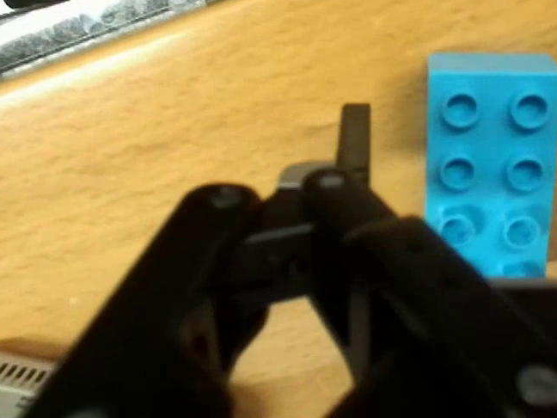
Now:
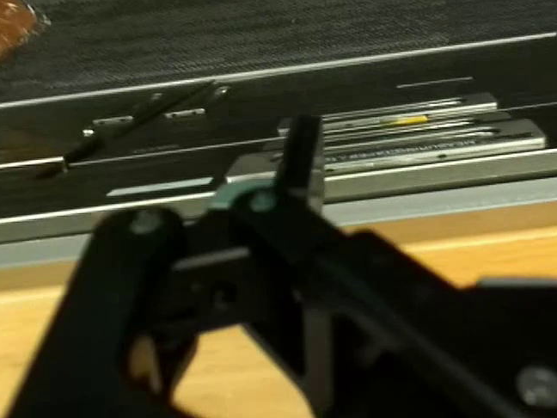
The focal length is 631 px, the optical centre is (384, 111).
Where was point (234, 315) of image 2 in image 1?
on the gripper
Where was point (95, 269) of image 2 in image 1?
on the gripper
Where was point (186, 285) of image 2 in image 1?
on the gripper
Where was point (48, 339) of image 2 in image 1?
on the gripper
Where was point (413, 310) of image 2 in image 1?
on the gripper
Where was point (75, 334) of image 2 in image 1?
on the gripper
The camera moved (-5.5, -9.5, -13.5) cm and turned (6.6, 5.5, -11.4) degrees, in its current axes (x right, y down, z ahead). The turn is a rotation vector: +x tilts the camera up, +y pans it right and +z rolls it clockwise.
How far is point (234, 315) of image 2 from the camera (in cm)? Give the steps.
In image 1: it moves with the camera, so can't triangulate
Estimated depth: about 11.5 cm
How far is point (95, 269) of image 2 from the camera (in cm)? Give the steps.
In image 1: it moves with the camera, so can't triangulate
Estimated depth: about 9.4 cm
